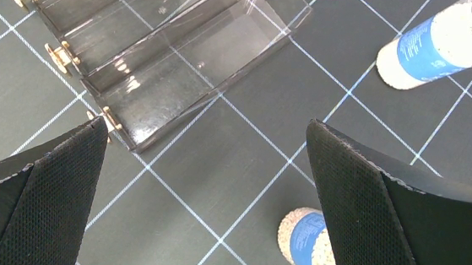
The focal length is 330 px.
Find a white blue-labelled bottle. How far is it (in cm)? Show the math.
Pixel: (442, 46)
Endpoints: (424, 22), (454, 73)
Apparent span = √((454 - 424)² + (73 - 22)²) = 59 px
Real span ≈ 5.6 cm
Distance from the camera = focal length · real span / apparent span = 330 · 5.6 / 59 = 31.3 cm
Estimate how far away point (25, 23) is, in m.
0.362
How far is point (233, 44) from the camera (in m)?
0.380
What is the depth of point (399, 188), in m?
0.077
